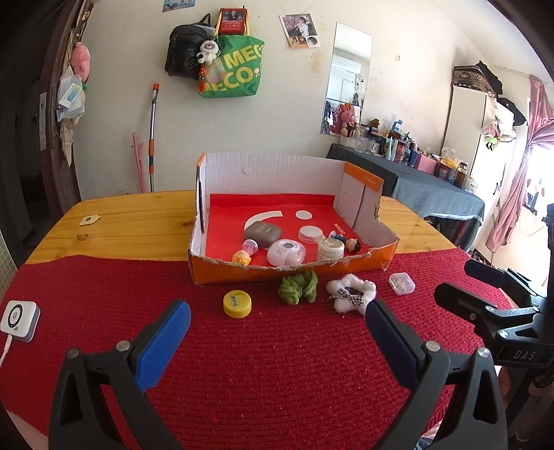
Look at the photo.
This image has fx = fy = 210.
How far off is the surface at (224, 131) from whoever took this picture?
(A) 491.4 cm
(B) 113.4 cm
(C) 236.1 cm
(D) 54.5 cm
(B) 113.4 cm
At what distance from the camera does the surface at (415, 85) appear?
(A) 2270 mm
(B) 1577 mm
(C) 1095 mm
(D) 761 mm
(C) 1095 mm
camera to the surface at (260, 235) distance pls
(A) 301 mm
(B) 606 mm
(A) 301 mm
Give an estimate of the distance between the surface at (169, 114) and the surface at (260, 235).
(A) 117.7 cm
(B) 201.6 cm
(A) 117.7 cm
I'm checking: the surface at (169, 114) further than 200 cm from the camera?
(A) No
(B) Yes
(A) No
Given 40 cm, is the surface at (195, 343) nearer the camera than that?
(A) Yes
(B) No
(A) Yes
